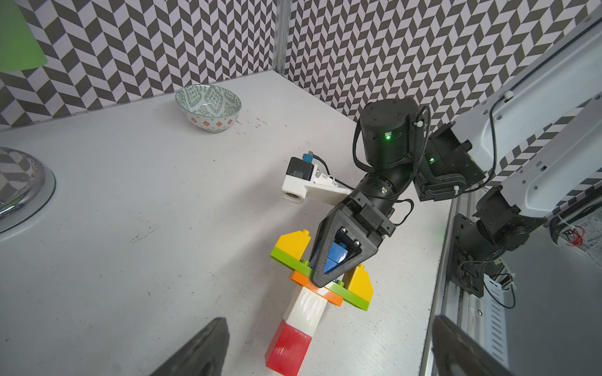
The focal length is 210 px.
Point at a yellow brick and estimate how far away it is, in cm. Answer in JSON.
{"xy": [293, 242], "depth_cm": 23.5}
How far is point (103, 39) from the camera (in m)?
0.362
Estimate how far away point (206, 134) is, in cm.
44.1
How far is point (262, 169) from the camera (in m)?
0.424
